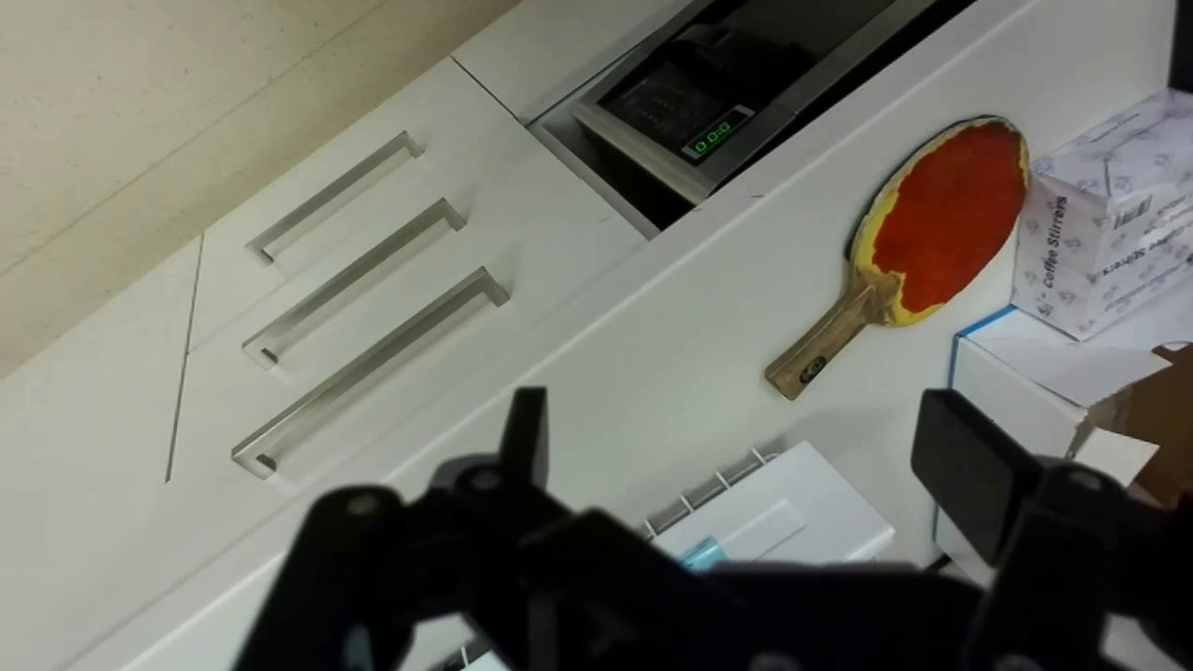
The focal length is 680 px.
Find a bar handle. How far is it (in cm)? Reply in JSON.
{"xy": [358, 376], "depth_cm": 51.7}
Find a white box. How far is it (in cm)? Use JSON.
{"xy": [1103, 257], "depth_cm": 50.9}
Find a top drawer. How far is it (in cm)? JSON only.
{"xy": [287, 226], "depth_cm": 82.8}
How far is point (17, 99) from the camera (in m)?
0.956
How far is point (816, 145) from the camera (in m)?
0.446
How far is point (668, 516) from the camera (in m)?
0.572
